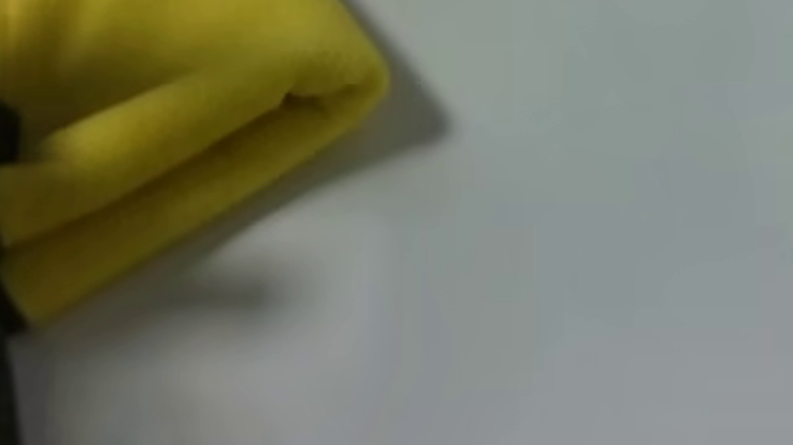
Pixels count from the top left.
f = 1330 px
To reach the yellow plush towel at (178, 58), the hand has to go left.
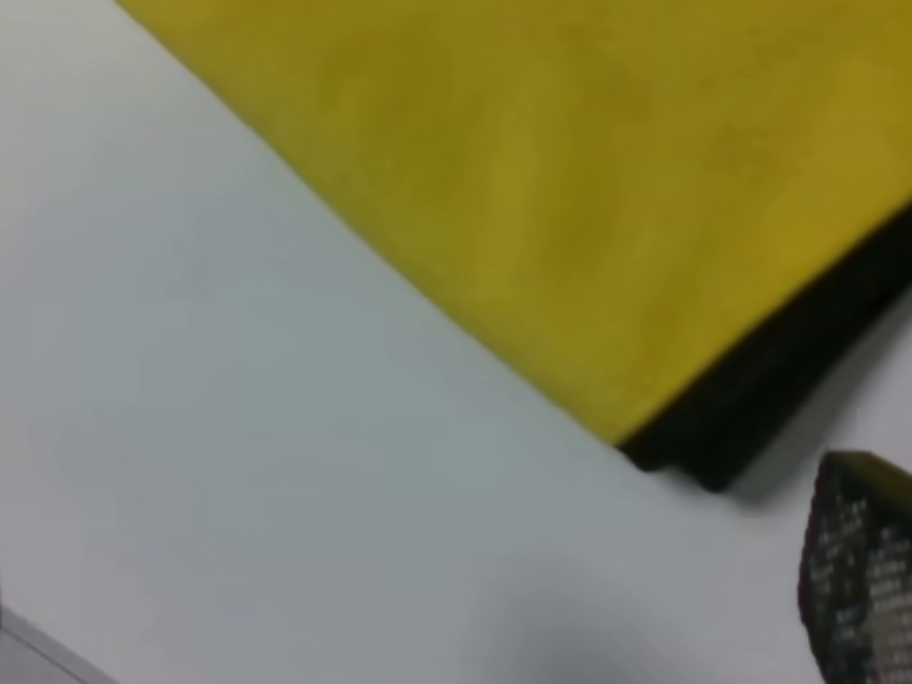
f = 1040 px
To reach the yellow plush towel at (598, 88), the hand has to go right.
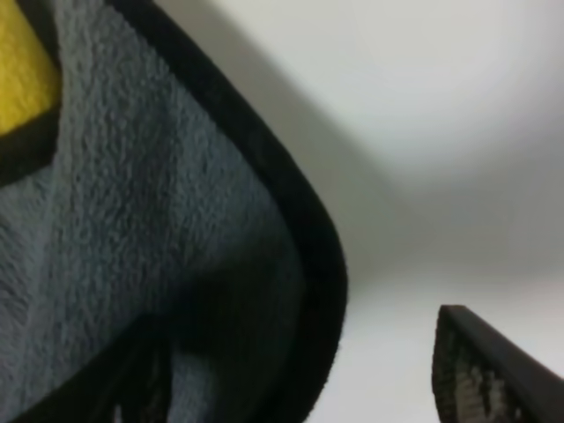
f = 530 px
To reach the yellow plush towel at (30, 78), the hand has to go left.
